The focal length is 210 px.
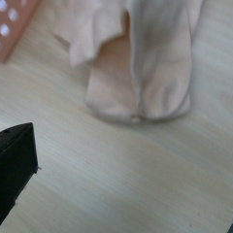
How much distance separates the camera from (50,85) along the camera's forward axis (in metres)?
0.196

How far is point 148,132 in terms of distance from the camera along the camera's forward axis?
7.20 inches

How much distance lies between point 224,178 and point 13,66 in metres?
0.215

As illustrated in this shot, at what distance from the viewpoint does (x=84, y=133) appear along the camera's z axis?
190mm

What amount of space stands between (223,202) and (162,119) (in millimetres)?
84

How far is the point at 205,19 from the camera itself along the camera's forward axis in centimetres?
18.1

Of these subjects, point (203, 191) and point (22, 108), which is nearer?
point (203, 191)

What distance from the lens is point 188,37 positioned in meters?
0.182

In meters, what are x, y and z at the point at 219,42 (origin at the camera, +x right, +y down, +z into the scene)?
(0.089, -0.064, 0.179)

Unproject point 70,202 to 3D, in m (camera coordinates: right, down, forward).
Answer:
(-0.041, 0.077, 0.189)

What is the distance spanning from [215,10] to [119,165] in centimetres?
15.8

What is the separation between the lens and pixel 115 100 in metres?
0.187

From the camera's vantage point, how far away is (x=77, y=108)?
0.192 metres

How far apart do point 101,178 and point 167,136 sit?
0.224ft

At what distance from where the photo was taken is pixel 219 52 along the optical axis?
178 millimetres

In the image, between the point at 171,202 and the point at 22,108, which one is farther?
the point at 22,108

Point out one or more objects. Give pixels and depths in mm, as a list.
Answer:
- desk [108,184]: 185 mm
- peach sock [142,62]: 171 mm
